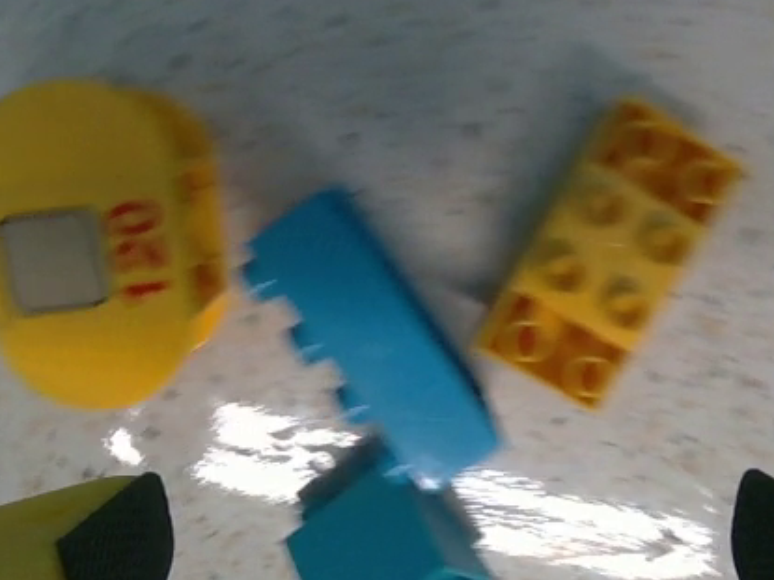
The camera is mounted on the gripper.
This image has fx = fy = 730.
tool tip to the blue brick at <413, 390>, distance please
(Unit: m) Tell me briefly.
Around 0.052 m to the blue brick at <413, 390>.
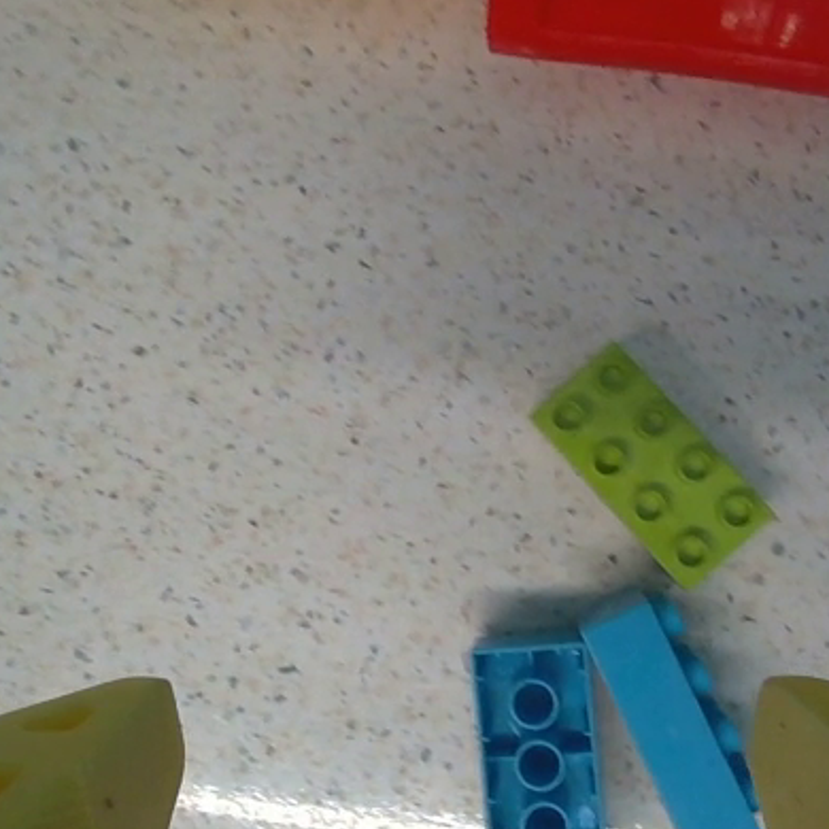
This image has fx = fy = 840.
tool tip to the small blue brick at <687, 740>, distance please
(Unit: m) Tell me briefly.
Around 0.135 m to the small blue brick at <687, 740>.
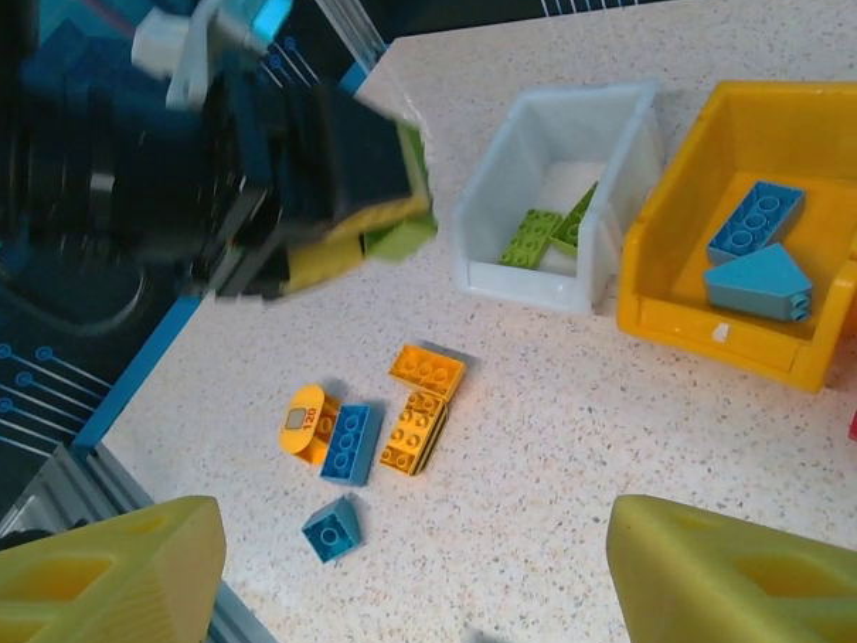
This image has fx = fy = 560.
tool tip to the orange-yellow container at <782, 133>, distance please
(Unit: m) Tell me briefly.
Around 0.407 m to the orange-yellow container at <782, 133>.
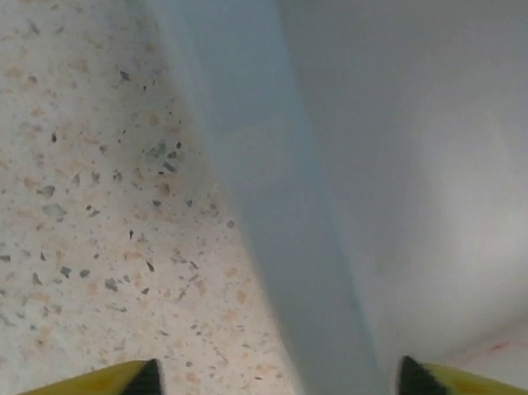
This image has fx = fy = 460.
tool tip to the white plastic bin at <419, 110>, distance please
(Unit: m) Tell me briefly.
Around 0.090 m to the white plastic bin.
